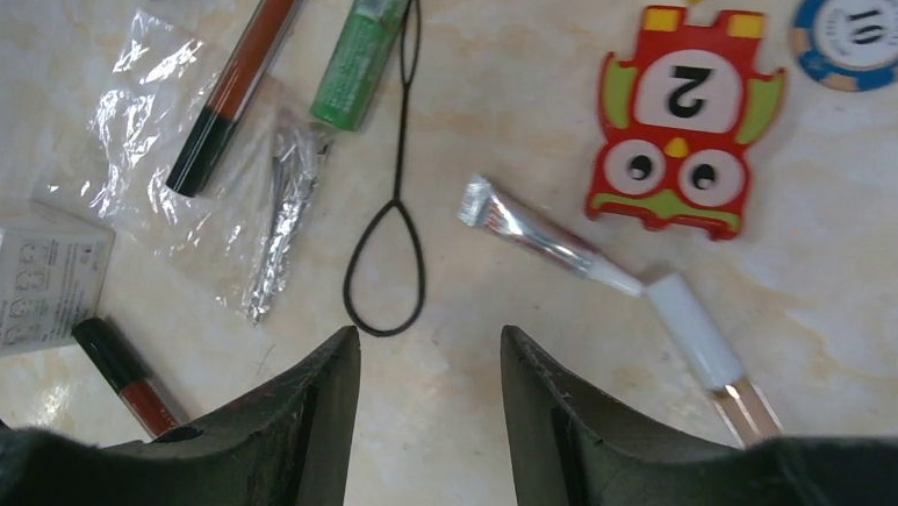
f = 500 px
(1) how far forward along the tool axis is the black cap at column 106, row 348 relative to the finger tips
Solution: 1.5 inches from the fingertips.
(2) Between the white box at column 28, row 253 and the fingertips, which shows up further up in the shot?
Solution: The white box at column 28, row 253 is further up in the shot.
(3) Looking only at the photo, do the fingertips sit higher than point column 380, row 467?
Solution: Yes.
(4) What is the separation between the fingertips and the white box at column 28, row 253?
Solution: Distance is 6.9 inches.
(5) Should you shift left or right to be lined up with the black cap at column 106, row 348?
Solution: Left, no doubt.
